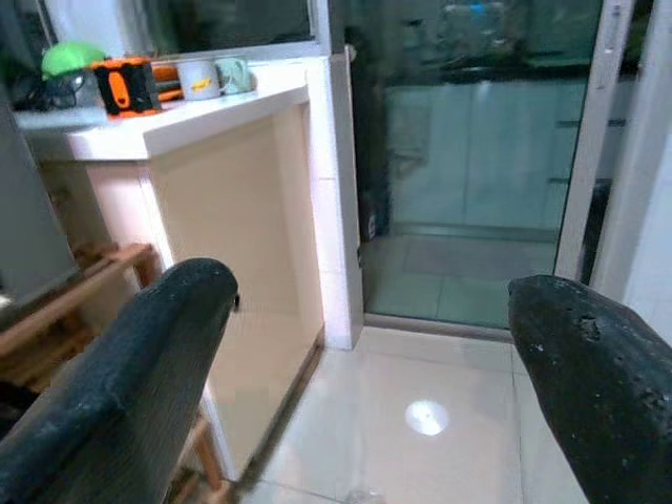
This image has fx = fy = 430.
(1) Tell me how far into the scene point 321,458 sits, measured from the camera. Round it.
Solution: ~38 in
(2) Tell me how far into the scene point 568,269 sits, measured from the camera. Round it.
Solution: ~42 in
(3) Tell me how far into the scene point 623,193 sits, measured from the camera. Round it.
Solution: ~36 in
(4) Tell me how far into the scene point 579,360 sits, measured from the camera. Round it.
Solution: ~3 in
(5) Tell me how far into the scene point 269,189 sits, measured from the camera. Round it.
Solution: ~35 in
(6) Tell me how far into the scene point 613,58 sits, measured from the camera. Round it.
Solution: ~34 in
